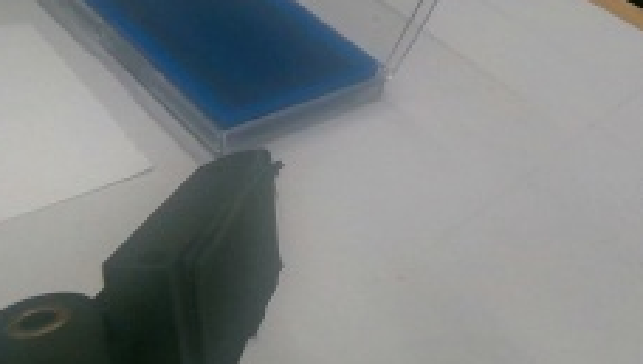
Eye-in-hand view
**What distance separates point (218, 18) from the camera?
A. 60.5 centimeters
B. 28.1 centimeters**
B

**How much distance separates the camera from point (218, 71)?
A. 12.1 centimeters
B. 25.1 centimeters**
B

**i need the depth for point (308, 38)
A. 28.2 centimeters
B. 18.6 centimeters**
A

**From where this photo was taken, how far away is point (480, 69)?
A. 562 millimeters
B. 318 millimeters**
B

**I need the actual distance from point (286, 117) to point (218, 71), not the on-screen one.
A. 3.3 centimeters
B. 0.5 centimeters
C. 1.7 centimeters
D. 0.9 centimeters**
A

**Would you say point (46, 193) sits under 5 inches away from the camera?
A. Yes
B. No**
B

